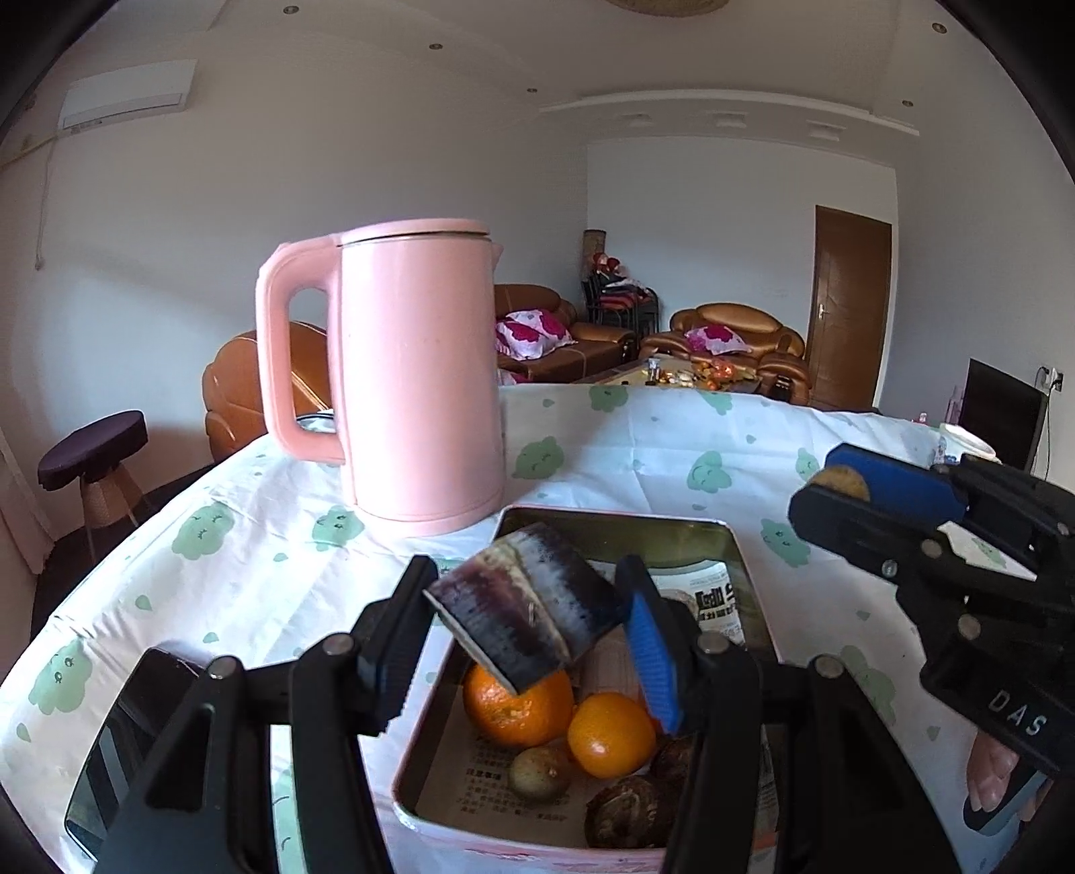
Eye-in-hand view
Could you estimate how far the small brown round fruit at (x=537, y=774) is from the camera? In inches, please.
4.8 in
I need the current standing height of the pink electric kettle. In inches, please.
8.4 in
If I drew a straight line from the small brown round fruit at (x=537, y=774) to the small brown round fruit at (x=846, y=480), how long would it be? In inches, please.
6.0 in
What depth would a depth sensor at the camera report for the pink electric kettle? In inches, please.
11.2 in
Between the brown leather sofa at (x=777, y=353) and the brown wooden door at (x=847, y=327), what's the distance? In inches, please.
43.2 in
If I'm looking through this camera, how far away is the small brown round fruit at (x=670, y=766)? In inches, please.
4.8 in
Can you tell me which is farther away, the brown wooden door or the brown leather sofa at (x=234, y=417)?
the brown wooden door
